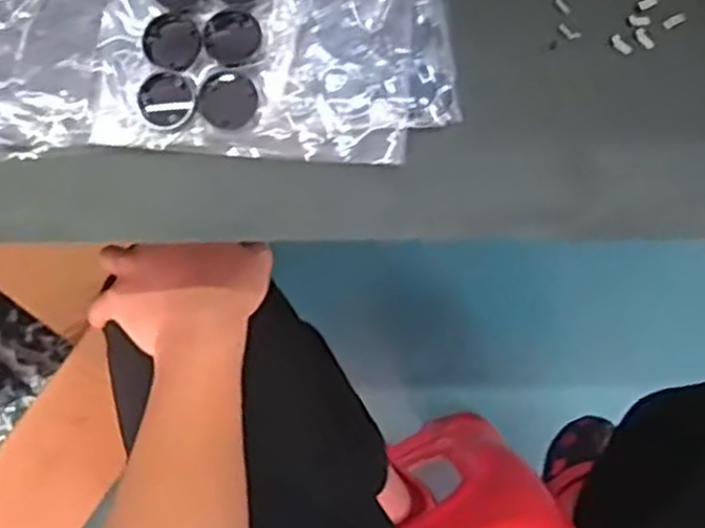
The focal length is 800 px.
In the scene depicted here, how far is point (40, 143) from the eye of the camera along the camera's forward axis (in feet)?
1.321

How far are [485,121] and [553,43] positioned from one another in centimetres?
5.9

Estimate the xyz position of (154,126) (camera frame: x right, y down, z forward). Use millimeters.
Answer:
(-102, -72, 399)

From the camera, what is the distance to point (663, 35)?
43.0 cm

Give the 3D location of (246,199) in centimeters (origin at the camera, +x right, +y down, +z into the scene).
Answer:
(-5.6, -3.5, 41.0)

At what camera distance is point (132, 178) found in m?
0.403

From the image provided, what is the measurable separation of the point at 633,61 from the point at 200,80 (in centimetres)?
23.3

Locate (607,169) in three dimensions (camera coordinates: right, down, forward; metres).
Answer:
(0.133, -0.052, 0.421)

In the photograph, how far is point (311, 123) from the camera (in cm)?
41.2

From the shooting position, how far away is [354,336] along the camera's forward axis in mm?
1132

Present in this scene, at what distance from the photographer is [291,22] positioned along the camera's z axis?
41.5cm

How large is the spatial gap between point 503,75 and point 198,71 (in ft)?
0.539

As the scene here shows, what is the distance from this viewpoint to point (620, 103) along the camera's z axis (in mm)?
426

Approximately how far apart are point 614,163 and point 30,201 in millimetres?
305

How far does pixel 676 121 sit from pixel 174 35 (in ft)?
0.881

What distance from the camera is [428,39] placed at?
0.421 m

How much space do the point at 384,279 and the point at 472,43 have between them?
0.679m

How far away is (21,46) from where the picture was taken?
40.7 centimetres
